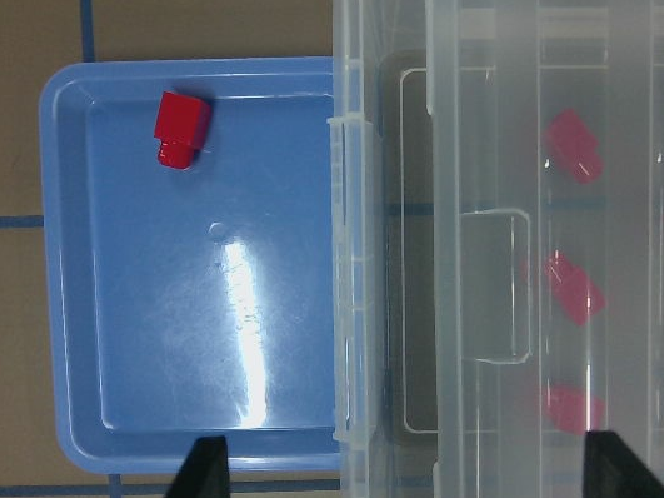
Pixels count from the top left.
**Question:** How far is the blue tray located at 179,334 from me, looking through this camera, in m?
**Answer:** 0.506

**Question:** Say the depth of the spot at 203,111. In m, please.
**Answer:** 0.469

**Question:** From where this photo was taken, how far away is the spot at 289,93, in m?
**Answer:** 0.477

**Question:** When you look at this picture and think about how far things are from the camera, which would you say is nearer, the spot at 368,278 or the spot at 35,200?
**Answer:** spot at 368,278

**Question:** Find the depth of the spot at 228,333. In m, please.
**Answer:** 0.504

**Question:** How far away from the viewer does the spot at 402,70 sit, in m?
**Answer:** 0.474

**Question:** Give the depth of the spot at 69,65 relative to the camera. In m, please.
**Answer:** 0.465

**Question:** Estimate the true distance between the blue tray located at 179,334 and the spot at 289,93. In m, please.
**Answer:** 0.225

